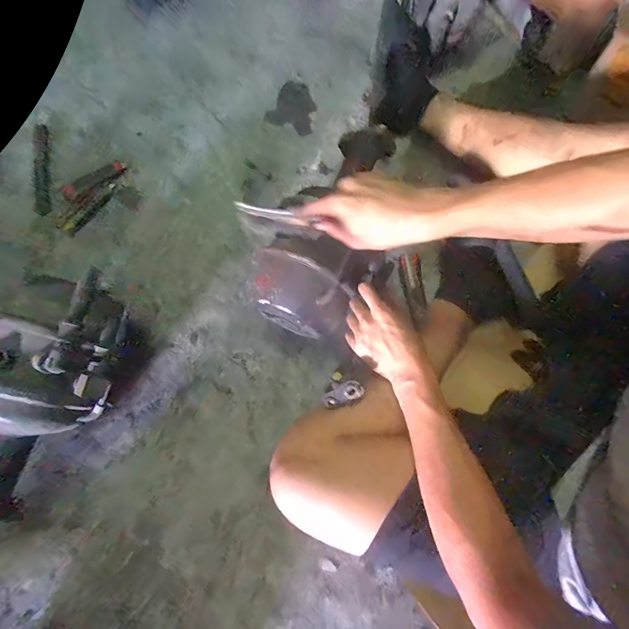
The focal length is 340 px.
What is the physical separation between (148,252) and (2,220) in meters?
0.302

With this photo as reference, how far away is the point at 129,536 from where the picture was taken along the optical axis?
1.719 feet

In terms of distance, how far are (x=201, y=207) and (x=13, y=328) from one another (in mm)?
398

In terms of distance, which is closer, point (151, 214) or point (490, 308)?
point (490, 308)

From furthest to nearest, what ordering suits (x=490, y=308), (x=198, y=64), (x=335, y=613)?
1. (x=198, y=64)
2. (x=490, y=308)
3. (x=335, y=613)

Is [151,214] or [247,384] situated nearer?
[247,384]

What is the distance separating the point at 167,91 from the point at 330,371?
0.762 m

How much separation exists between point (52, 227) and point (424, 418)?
78.3 centimetres

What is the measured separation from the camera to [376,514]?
40.7 cm

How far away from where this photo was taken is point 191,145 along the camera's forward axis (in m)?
0.755

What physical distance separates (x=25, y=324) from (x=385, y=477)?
50.1cm

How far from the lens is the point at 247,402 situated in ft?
1.957

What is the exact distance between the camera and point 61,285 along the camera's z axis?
0.482m

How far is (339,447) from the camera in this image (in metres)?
0.437

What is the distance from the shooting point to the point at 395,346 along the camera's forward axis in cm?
45.3

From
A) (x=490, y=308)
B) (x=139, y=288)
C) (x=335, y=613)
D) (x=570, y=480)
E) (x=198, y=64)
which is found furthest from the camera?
(x=198, y=64)

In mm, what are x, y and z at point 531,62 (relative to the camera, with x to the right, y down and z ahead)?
(519, -601, 812)

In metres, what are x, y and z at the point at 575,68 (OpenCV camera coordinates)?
(0.601, -0.566, 0.781)

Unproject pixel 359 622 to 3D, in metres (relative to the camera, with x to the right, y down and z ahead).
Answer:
(0.066, 0.454, 0.500)

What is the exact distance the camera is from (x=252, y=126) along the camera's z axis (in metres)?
0.763

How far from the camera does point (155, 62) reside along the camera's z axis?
2.813ft

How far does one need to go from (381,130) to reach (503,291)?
0.348 metres

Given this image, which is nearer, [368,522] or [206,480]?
[368,522]
